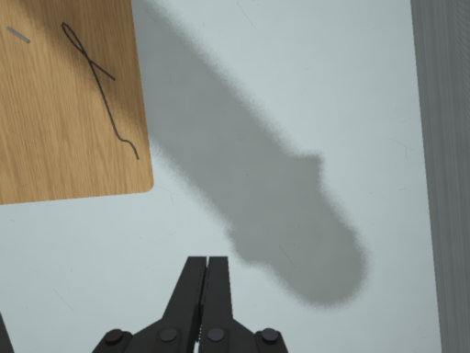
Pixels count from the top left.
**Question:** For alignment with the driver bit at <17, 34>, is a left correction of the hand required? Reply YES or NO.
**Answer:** YES

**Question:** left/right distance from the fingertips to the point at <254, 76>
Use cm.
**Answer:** right: 4.6

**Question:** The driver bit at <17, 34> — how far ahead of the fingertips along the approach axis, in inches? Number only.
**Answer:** 10.2

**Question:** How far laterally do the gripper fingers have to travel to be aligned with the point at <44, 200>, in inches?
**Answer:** left: 10.2

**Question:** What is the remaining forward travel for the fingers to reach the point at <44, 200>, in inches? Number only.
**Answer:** 10.0

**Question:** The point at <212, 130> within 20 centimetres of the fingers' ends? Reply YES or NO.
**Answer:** NO

